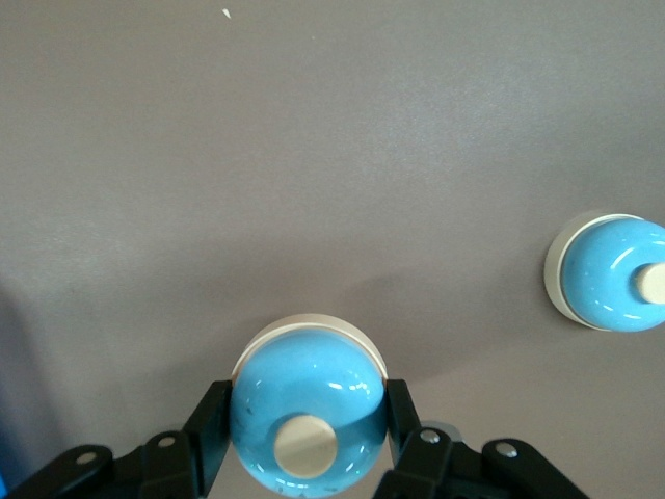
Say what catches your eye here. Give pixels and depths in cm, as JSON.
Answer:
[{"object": "bell", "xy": [307, 417], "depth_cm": 11.9}]

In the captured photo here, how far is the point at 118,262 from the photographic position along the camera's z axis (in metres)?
0.22

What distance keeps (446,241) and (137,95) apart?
7.15 inches

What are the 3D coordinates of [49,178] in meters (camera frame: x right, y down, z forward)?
(-0.152, -0.039, 0.212)

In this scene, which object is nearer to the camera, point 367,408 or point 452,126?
point 367,408

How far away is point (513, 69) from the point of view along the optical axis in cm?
21.1

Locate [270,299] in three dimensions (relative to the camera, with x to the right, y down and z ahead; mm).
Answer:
(-35, 27, 222)

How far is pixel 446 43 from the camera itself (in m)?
0.21

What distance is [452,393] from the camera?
229mm

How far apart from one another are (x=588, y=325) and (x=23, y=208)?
30.9 centimetres

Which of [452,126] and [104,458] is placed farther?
[452,126]

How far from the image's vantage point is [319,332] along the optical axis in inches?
5.41

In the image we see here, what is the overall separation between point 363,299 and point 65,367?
0.17 meters

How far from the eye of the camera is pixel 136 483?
0.335 feet

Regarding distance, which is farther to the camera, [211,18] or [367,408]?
[211,18]

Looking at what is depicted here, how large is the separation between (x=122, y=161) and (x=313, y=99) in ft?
0.35

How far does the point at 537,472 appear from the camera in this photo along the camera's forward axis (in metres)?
0.10

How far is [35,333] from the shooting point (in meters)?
0.22
